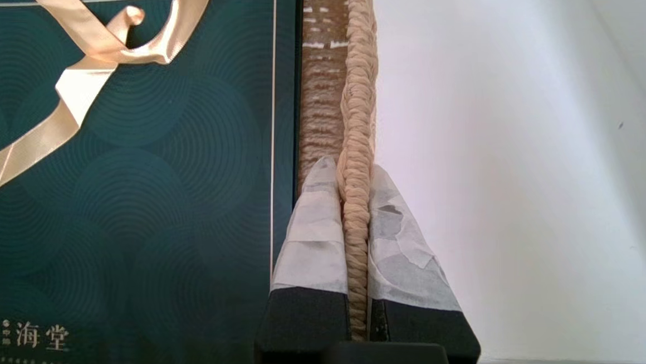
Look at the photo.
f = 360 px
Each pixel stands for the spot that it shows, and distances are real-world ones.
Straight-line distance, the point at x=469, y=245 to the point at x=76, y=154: 26.8 cm.
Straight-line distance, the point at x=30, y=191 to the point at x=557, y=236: 34.7 cm.
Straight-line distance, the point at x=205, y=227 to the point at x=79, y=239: 8.8 cm.
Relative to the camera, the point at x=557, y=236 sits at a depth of 23.0 cm.
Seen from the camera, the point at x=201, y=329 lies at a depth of 20.4 cm.
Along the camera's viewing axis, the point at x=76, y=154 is 23.6 cm out.
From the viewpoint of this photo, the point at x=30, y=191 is 23.5 cm away.
